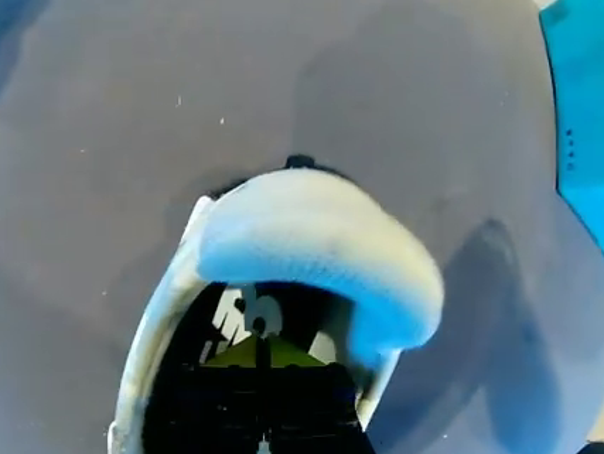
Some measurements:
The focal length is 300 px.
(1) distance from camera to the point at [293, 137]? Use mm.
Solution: 159 mm
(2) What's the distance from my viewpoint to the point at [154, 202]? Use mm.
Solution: 142 mm
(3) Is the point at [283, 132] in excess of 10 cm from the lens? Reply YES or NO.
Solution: YES
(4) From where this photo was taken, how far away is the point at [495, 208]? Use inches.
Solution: 7.5 in
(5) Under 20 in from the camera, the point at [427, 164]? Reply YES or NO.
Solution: YES
